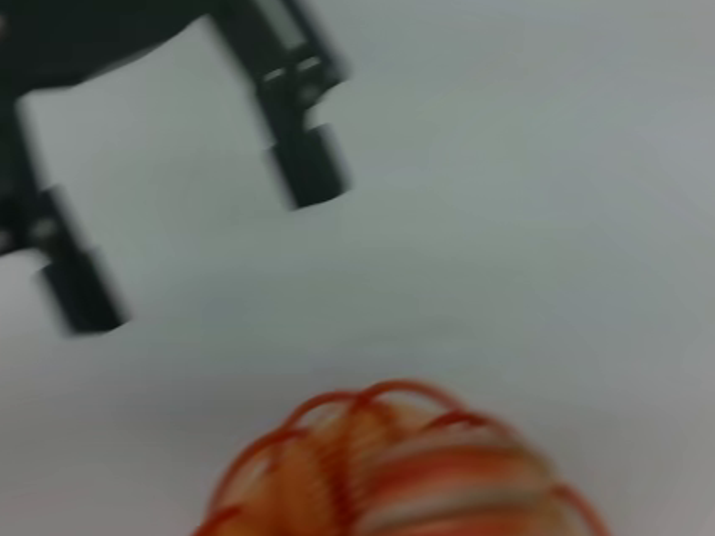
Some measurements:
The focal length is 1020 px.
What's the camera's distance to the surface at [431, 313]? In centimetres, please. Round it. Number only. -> 37
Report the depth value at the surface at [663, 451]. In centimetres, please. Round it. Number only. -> 35
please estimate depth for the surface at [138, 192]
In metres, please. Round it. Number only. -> 0.38
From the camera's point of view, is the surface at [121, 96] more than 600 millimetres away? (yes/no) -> no
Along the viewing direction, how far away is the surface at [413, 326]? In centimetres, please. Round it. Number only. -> 36
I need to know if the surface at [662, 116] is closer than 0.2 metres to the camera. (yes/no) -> no
